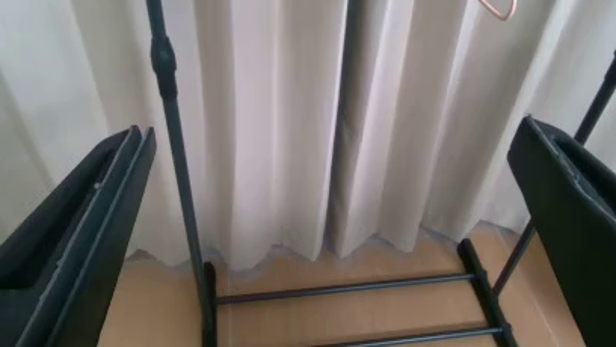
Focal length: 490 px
In camera coordinates, pixel <397, 221> has a depth of 1.4 metres.
Pixel <325, 273> sits 1.4 metres from the camera.
As the crow flies, pixel <397, 221> to pixel <574, 76> is 0.6 metres.
From the look of it, pixel <375, 9> is 0.9 metres from the camera.
Pixel <574, 76> lies at roughly 1.1 metres from the camera.
The camera is separated from pixel <61, 35> by 0.9 metres.
The range from the camera to pixel <390, 168> is 1.3 metres.
The range from the camera to pixel <177, 287> is 1.4 metres.
